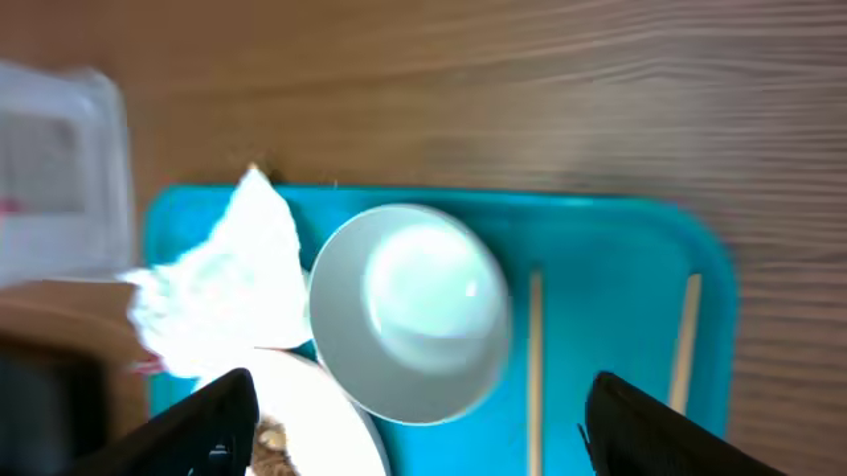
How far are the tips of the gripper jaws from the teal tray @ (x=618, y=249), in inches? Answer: The teal tray @ (x=618, y=249) is 6.8in away.
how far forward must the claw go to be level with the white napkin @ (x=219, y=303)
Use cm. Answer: Approximately 19.9cm.
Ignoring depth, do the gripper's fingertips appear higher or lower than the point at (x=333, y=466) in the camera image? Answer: In the camera image, the gripper's fingertips appear higher than the point at (x=333, y=466).
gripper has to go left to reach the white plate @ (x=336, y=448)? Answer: yes
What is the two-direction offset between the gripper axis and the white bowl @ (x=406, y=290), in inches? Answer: The sideways and vertical offset from the gripper's axis to the white bowl @ (x=406, y=290) is 0.4in to the left and 3.0in down.
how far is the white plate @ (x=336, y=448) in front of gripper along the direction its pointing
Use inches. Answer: Approx. 5.5in.
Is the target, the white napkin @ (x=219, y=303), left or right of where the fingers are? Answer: Pretty sure it's left.
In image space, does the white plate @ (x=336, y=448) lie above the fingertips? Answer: No.
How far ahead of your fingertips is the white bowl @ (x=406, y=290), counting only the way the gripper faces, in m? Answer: Something like 0.166m.
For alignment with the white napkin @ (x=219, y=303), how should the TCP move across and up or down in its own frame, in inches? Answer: The gripper should go 6.0in to the left and 4.3in down.
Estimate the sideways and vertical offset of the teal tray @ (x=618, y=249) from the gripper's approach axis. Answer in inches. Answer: The alignment correction needed for the teal tray @ (x=618, y=249) in the gripper frame is 4.1in to the right and 1.2in down.
